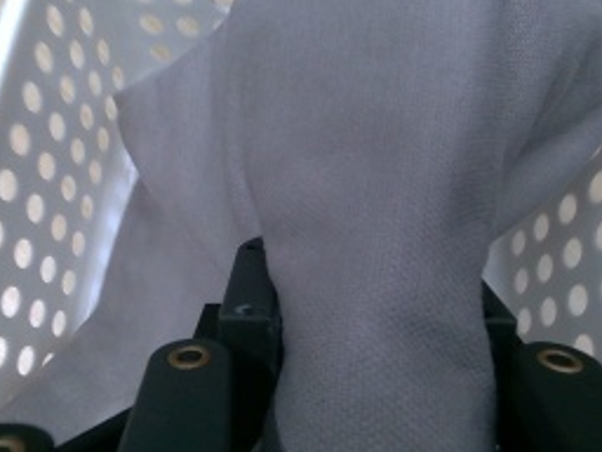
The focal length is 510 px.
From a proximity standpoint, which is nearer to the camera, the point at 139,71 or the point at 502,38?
the point at 502,38

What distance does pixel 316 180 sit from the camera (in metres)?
0.08

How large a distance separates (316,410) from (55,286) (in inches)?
5.03

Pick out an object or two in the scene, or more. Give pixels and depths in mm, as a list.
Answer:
- cloth [384,191]: 74 mm
- basket [17,191]: 140 mm

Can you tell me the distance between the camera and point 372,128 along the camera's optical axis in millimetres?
77

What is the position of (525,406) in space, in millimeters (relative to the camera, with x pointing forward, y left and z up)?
(64, -28, -23)

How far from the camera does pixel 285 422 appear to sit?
70mm

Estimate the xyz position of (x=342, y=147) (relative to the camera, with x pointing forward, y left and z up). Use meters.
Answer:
(0.079, -0.006, 0.012)

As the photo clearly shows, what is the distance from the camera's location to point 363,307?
0.230 ft

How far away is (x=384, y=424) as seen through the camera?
64 mm

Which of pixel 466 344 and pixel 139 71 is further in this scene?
pixel 139 71

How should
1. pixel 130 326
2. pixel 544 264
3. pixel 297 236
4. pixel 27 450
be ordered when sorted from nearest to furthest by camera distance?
1. pixel 27 450
2. pixel 297 236
3. pixel 544 264
4. pixel 130 326

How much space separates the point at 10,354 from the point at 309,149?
4.39 inches

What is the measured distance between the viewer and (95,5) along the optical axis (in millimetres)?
174

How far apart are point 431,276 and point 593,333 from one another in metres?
0.09

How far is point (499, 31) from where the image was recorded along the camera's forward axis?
76 mm

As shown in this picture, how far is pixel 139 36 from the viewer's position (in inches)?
7.66
